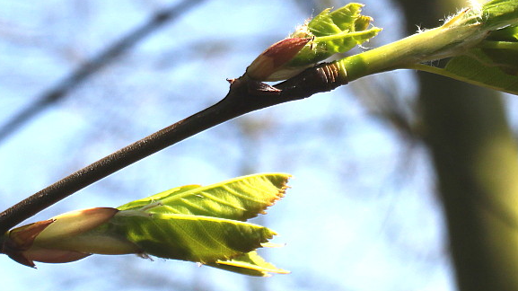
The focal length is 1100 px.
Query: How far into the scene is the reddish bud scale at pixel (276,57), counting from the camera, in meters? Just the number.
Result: 0.105
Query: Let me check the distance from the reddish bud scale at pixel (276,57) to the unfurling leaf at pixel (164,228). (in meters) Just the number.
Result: 0.021
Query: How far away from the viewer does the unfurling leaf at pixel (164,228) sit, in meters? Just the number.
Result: 0.112
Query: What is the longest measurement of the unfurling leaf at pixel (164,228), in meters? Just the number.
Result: 0.029
